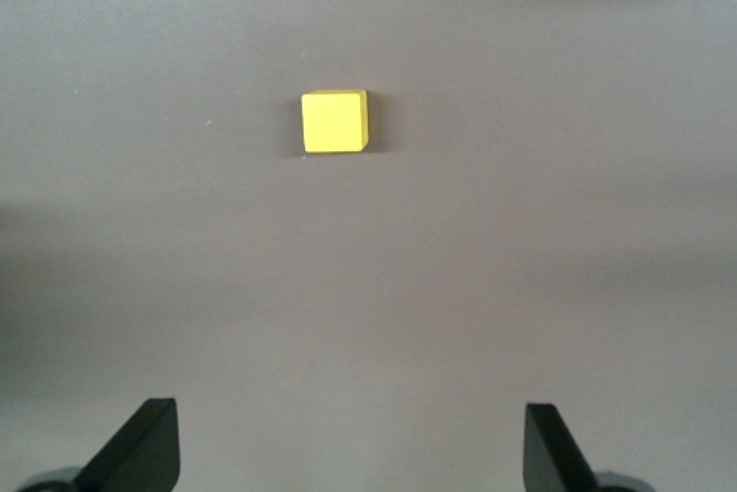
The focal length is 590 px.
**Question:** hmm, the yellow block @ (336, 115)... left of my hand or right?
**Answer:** Left!

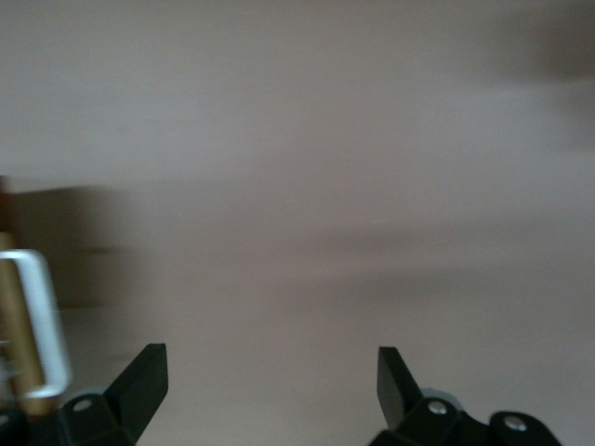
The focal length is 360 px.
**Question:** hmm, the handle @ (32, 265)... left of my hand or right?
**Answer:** Left!

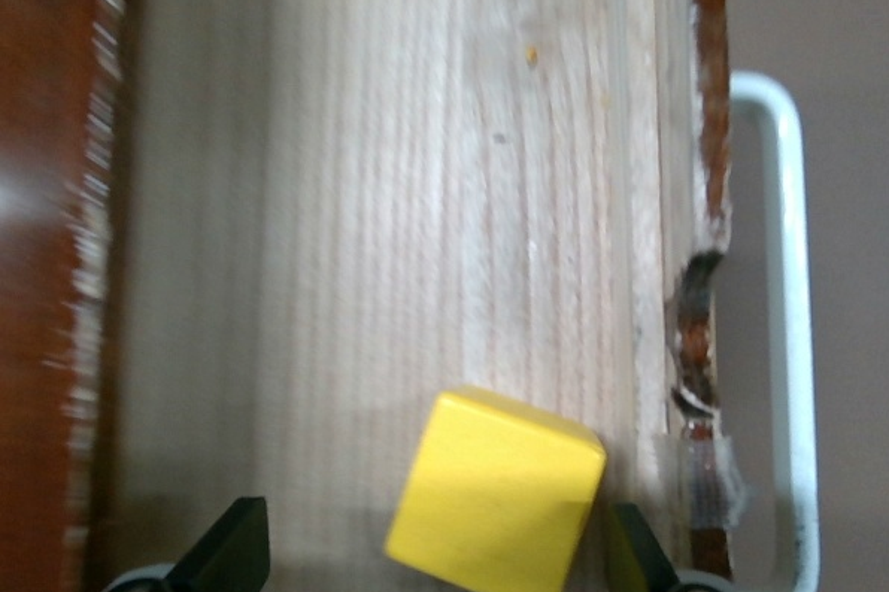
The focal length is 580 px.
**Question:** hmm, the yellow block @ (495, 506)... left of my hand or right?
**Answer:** Right!

